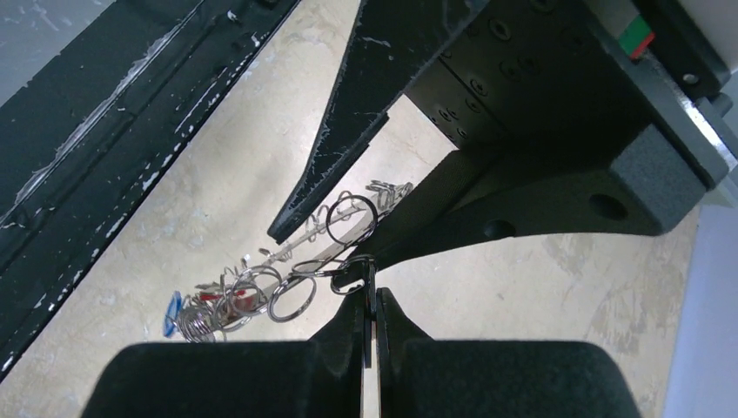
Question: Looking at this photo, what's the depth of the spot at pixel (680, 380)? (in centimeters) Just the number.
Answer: 56.2

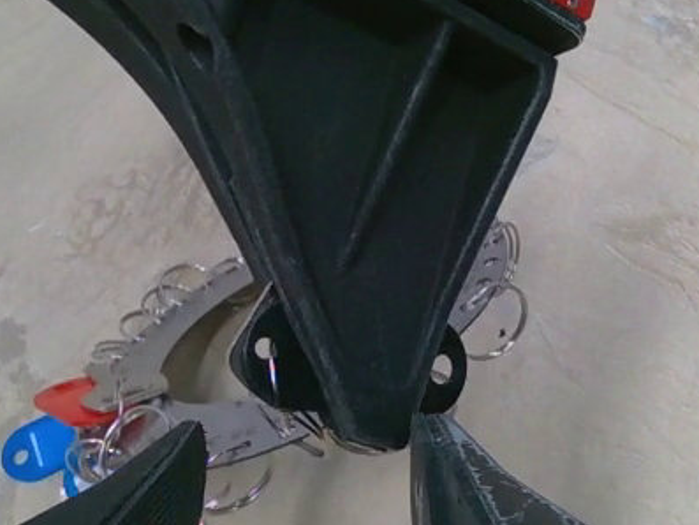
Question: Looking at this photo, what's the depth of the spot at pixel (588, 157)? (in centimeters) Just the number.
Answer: 32.3

